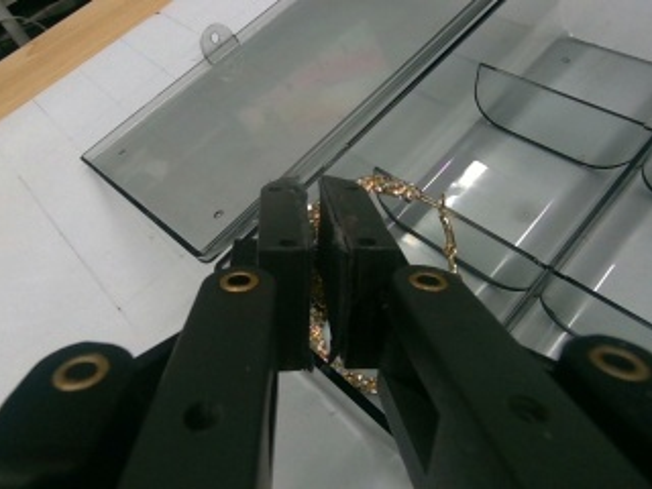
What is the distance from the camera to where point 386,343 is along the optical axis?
8.5 centimetres

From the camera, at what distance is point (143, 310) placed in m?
0.158

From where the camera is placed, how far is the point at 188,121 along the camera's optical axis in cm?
20.7

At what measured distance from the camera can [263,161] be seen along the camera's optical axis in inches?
7.40

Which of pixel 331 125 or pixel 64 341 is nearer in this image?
pixel 64 341

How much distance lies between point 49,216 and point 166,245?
0.207 feet

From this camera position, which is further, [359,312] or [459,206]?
[459,206]

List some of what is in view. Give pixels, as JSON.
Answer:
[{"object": "thin gold chain", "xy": [394, 192]}]

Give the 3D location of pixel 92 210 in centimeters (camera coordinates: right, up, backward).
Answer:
(-10.3, 1.5, -18.6)

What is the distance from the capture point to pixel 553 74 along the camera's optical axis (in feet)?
0.632

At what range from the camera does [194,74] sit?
0.225 metres

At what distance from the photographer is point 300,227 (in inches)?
3.50

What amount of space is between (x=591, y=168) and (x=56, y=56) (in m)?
0.319

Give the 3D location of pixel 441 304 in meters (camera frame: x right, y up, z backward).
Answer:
(0.018, -0.010, -0.073)

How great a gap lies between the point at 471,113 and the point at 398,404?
0.478ft

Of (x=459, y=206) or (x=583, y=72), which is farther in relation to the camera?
(x=583, y=72)

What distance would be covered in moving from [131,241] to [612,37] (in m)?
0.220

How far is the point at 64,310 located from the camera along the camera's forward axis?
0.162 meters
